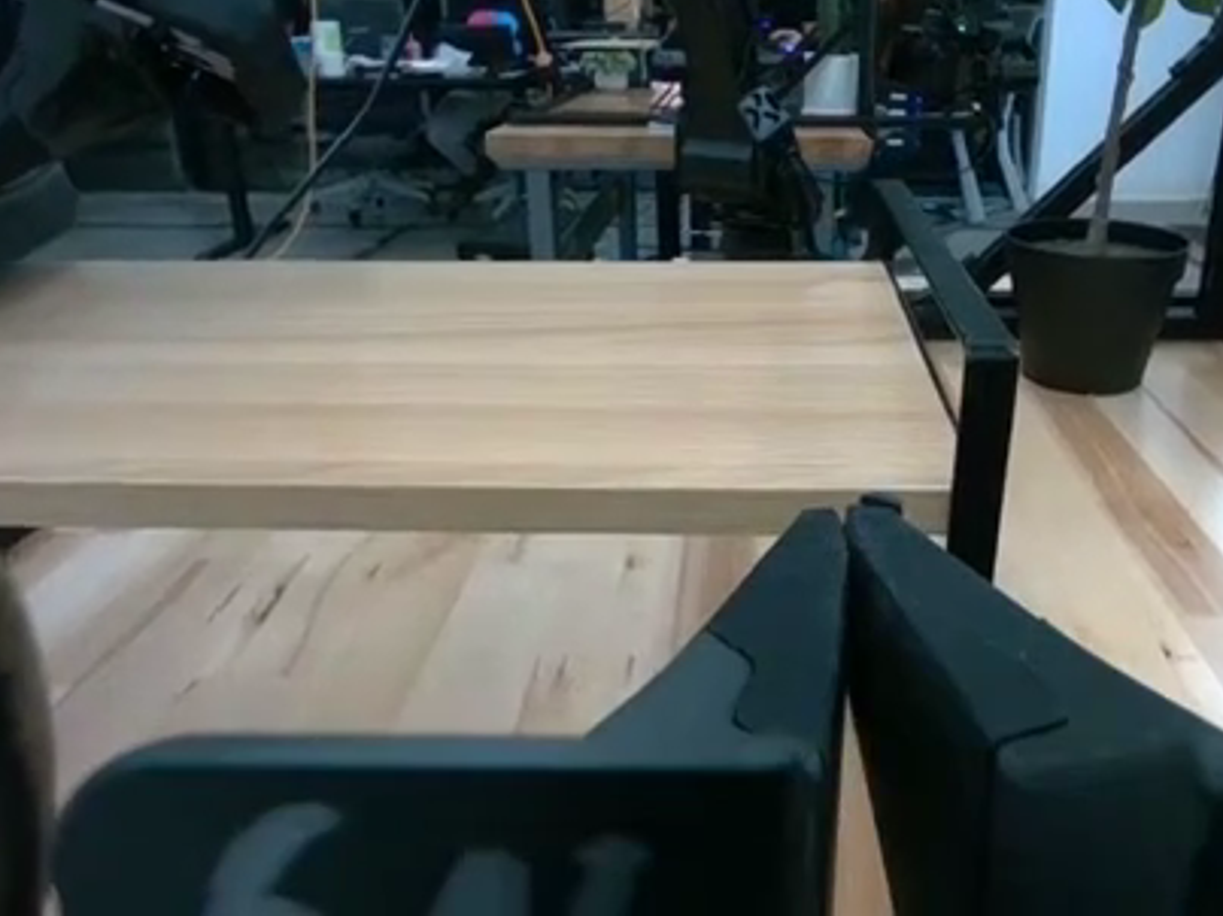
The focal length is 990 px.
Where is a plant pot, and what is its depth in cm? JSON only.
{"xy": [1094, 295], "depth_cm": 62.1}
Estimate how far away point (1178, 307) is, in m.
0.765
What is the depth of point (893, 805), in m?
0.084
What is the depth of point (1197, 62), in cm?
66.9
